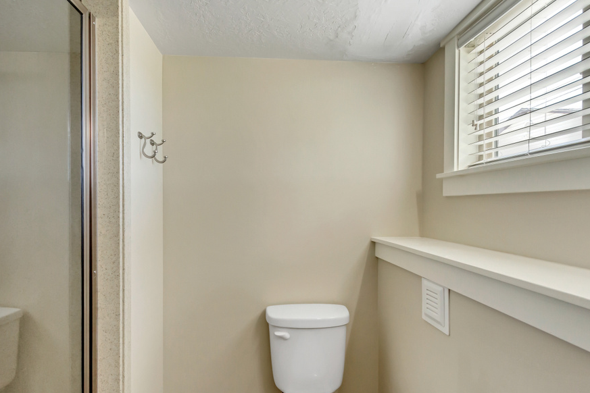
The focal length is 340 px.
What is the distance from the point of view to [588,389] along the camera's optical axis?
0.67m

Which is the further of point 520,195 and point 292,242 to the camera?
point 292,242

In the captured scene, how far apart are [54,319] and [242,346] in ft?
3.25

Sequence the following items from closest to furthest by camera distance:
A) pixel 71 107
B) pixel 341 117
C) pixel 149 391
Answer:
1. pixel 71 107
2. pixel 149 391
3. pixel 341 117

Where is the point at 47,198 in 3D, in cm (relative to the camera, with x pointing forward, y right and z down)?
(100, -75, 1)

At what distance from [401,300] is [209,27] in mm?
1486

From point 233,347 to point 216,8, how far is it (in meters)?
1.61

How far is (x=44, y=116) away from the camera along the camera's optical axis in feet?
3.22

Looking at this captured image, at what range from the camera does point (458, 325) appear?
112 centimetres

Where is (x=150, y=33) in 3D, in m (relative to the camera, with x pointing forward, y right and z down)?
(1.56, -0.67, -0.75)

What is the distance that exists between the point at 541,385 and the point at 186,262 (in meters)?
1.49

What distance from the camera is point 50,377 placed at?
3.23 feet

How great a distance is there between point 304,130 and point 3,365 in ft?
4.95

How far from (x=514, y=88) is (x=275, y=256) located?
126cm

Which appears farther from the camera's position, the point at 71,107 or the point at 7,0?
the point at 71,107

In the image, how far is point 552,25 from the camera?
106cm

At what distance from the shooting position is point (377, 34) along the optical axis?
1.58m

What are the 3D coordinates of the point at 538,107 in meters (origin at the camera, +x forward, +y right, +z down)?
(1.13, 0.77, -0.28)

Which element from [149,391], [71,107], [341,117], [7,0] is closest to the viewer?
[7,0]

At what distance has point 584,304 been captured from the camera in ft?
2.03

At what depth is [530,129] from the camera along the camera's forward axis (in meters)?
1.14

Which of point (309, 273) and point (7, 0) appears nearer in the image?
point (7, 0)

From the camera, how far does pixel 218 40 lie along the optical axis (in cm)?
163
